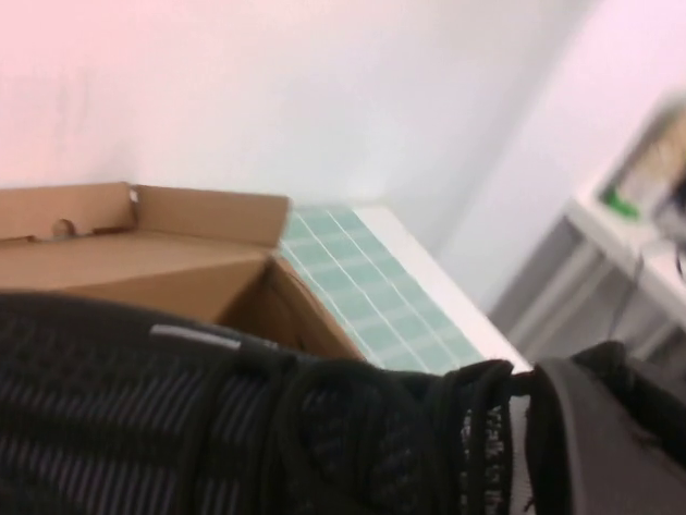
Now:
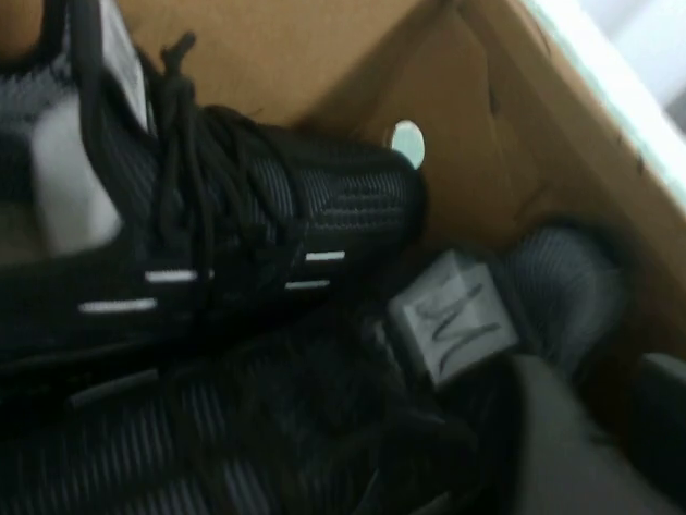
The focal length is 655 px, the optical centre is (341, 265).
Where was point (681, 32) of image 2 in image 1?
[499, 234]
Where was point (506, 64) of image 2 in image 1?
[304, 326]
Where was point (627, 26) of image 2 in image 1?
[454, 238]
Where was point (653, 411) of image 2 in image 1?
on the gripper
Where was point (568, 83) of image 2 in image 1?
[336, 338]
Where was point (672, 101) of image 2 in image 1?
[512, 281]
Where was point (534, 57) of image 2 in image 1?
[317, 322]
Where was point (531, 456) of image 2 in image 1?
on the gripper
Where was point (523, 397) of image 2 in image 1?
on the gripper
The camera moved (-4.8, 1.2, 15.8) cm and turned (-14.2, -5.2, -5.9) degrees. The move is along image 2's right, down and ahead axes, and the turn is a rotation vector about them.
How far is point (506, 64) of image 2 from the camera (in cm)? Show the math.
Same point in image 1: (304, 326)
Lens distortion: small
Corrected for the turn = (304, 326) rotated by (14.2, 5.2, 5.9) degrees = (366, 162)
Parallax in x = 366 - 506 = -140 px
Pixels from centre = 366 - 341 = 25 px
Depth = (focal length * move right - pixels from centre * move ahead) / parallax = (655 * (-4.8) - 25 * 15.8) / (-140) = (-3144 - 395) / (-140) = -3539 / (-140) = 25.3 cm
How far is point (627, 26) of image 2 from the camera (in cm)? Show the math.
Same point in image 1: (454, 238)
Lens distortion: small
Corrected for the turn = (454, 238) rotated by (14.2, 5.2, 5.9) degrees = (534, 84)
Parallax in x = 534 - 627 = -93 px
Pixels from centre = 534 - 341 = 193 px
Depth = (focal length * move right - pixels from centre * move ahead) / parallax = (655 * (-4.8) - 193 * 15.8) / (-93) = (-3144 - 3049.4) / (-93) = -6193.4 / (-93) = 66.6 cm
